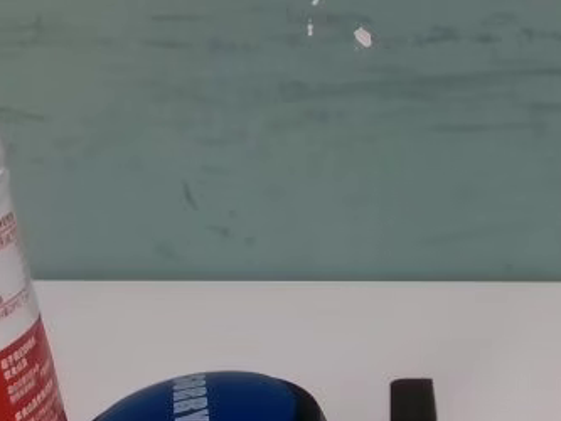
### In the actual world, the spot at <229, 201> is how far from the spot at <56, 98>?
Roughly 10.7 centimeters

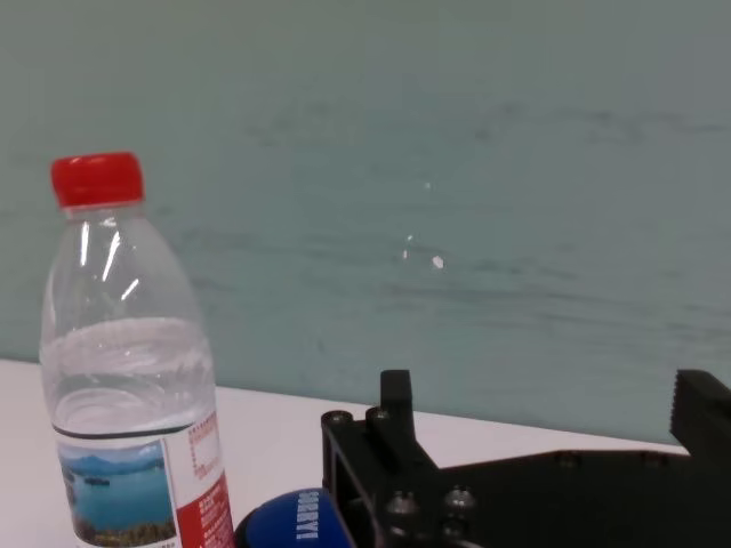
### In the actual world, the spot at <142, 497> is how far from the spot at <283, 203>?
Roughly 33.0 centimeters

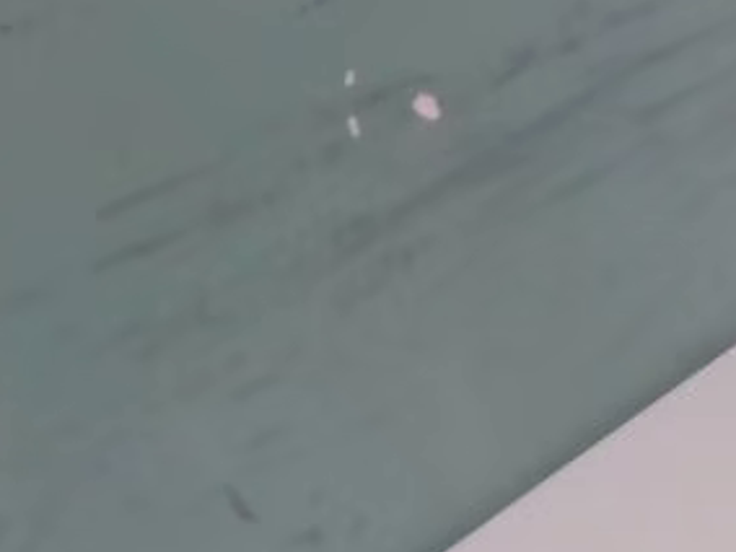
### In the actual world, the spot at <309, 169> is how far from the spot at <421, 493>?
Roughly 10.5 centimeters

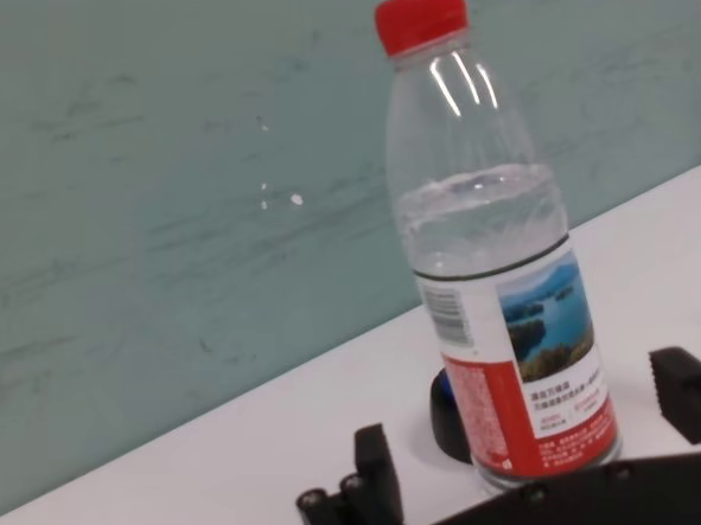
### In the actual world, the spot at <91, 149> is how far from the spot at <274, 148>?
Roughly 12.8 centimeters

